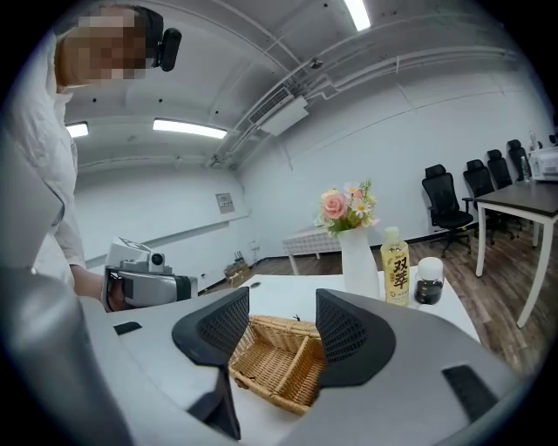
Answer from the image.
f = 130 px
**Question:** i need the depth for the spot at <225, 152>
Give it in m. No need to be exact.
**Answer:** 2.9

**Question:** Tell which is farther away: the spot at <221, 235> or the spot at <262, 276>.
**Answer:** spot at <221, 235>

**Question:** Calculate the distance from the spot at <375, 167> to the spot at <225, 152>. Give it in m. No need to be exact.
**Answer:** 3.2

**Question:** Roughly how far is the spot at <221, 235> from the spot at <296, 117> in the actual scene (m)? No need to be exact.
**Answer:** 3.0

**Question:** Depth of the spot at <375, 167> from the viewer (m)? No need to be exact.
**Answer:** 1.8

